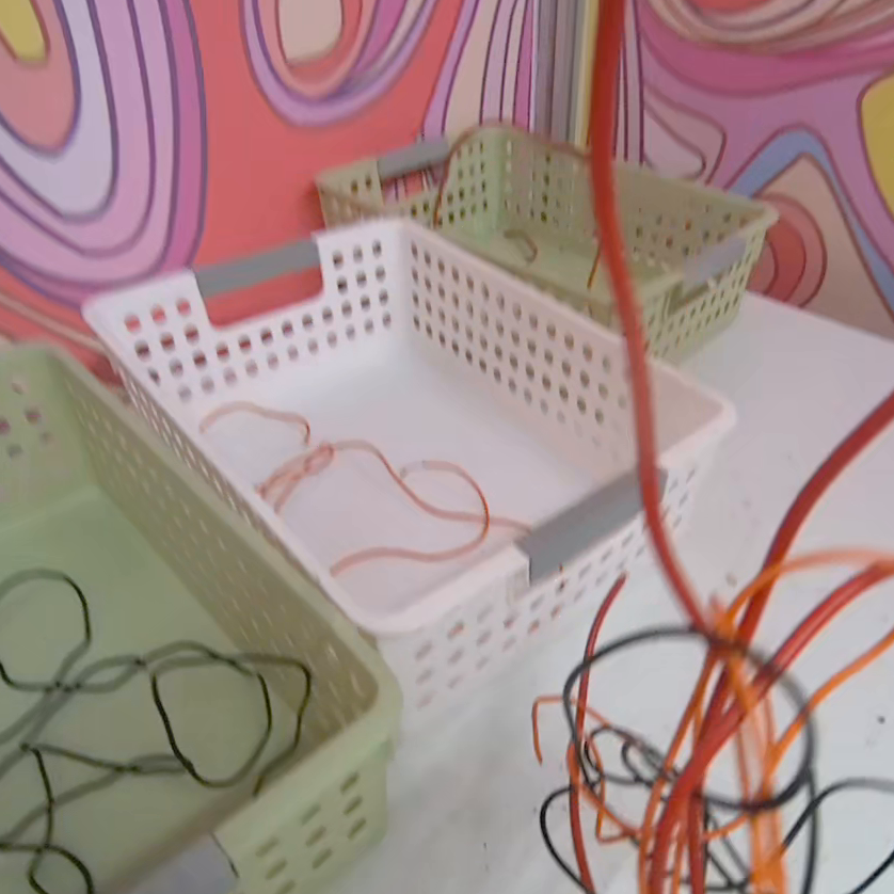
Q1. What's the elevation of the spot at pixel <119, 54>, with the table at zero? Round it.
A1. 0.16 m

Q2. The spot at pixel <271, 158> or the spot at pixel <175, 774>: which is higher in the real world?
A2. the spot at pixel <271, 158>

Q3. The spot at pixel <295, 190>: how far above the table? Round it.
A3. 0.07 m

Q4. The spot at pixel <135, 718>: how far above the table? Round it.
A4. 0.00 m

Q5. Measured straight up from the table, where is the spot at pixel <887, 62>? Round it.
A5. 0.16 m

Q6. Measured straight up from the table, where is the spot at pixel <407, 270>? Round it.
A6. 0.05 m

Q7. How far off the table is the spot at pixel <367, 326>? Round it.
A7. 0.02 m

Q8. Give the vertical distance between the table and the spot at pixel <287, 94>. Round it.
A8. 0.13 m

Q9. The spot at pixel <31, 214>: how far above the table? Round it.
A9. 0.10 m

